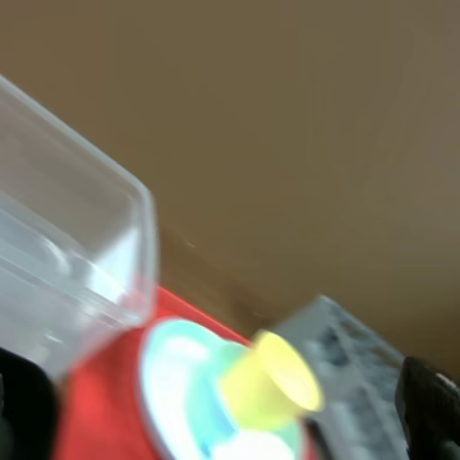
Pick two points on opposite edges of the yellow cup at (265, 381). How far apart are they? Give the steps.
Actual size ≈ 6.4 cm
Endpoints: (249, 349), (286, 423)
Apparent size = √((286 - 249)² + (423 - 349)²) = 83 px
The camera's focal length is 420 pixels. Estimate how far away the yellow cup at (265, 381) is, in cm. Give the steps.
Depth = focal length × actual size / apparent size = 420 × 6.4 / 83 = 32.4 cm
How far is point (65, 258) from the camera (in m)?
0.392
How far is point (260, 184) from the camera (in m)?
0.645
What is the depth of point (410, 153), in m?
0.635
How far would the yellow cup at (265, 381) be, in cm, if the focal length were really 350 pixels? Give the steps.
Depth = focal length × actual size / apparent size = 350 × 6.4 / 83 = 27.0 cm
